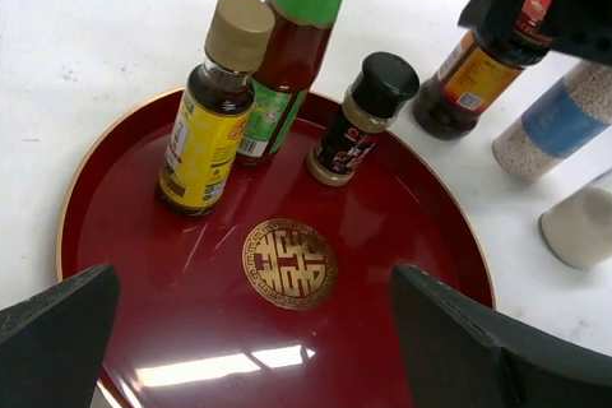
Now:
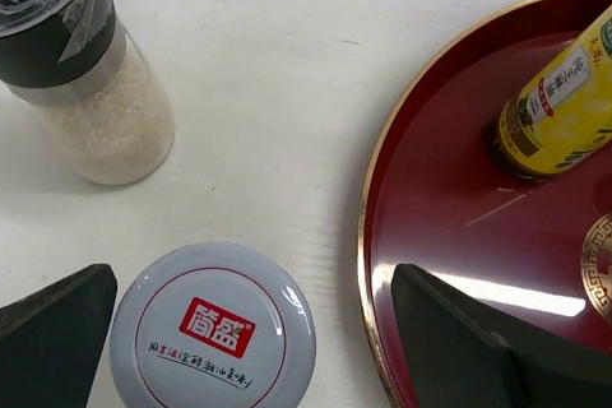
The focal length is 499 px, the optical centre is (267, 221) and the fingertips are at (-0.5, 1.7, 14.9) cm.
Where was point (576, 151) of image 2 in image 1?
[208, 184]
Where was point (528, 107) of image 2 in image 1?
[168, 161]
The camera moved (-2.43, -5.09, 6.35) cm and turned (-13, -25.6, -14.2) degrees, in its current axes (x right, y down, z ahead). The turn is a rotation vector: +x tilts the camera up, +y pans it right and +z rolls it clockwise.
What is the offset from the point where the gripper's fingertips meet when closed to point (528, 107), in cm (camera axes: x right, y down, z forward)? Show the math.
In image 1: (168, 161)
Lens distortion: small
Without the rotation = (168, 161) rotated by (13, 25.6, 14.2) degrees = (429, 42)
Parallax in x = 429 - 528 = -99 px
Pixels from centre = 429 - 267 = 162 px
Depth = (focal length · move right - pixels from centre · move ahead) / parallax = (499 · (-2.43) - 162 · 6.35) / (-99) = (-1212.57 - 1028.7) / (-99) = -2241.27 / (-99) = 22.6 cm
Right of the camera ≈ 12.0 cm
Down from the camera ≈ -5.2 cm
Offset = (right, down, depth) - fingertips = (12.0, -5.2, 22.6) - (-0.5, 1.7, 14.9) = (12.5, -6.9, 7.7) cm
Would the fingertips close on that exact spot? no
